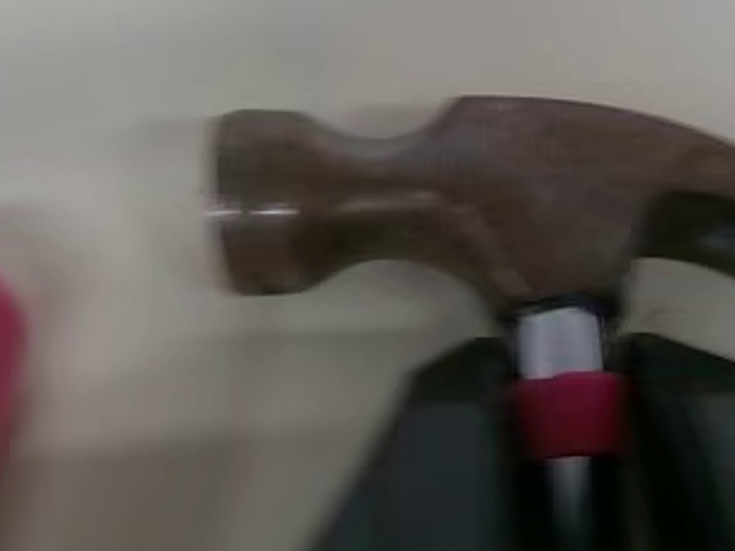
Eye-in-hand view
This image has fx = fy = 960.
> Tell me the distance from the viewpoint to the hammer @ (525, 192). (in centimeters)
9.7 centimeters
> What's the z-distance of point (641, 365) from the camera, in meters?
0.087 meters
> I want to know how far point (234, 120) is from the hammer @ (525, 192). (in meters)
0.032 meters
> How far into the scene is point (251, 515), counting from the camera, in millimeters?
100 millimeters
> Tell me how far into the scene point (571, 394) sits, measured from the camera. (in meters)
0.088 meters
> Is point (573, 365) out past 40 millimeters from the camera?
yep
